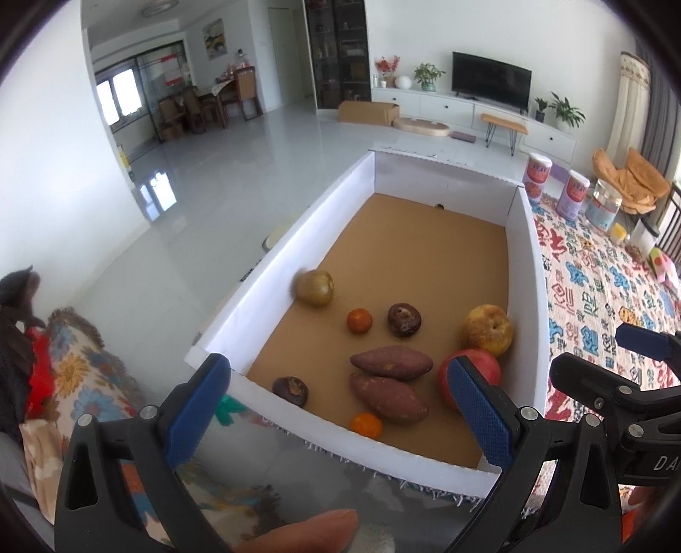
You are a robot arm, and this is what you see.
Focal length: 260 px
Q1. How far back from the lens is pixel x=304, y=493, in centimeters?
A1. Somewhere near 58.5 centimeters.

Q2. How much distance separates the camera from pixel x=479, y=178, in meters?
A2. Around 0.397 meters.

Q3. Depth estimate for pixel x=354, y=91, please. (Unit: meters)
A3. Somewhere near 2.564 meters.

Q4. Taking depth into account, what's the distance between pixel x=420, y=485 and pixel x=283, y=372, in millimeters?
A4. ~201 millimeters

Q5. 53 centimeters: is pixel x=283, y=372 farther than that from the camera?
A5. no

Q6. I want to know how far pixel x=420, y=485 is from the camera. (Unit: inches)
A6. Close to 5.1 inches.

